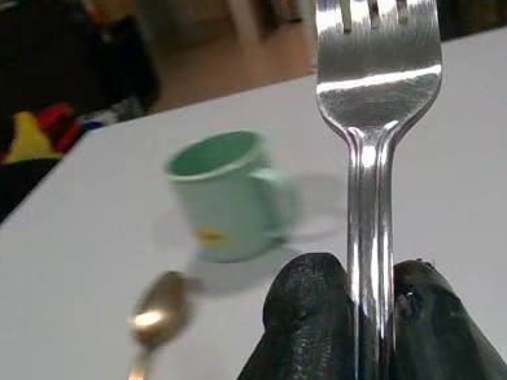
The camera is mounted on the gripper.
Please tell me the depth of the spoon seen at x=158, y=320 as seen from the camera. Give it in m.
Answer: Maybe 0.359 m.
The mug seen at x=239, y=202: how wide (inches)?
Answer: Approximately 3.0 in.
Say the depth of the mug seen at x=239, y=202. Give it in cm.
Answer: About 37.5 cm.
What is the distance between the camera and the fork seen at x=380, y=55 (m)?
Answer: Its depth is about 0.121 m.
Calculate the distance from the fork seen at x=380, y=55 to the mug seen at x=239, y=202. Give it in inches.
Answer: 10.4 in or so.
